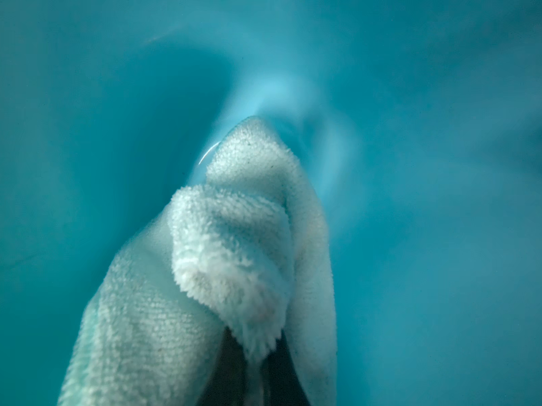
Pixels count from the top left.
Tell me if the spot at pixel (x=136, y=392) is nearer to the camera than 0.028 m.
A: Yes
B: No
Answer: B
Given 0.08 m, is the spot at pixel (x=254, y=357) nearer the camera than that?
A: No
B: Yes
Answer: B
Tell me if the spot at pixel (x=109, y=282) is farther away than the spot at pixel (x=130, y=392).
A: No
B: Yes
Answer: B
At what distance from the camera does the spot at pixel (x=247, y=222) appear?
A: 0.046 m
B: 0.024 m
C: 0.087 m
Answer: C
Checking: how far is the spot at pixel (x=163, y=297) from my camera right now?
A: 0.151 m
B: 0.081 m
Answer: B
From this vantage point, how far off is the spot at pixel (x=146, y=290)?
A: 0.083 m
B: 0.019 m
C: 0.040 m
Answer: A
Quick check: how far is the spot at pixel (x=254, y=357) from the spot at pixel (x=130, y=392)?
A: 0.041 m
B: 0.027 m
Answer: A
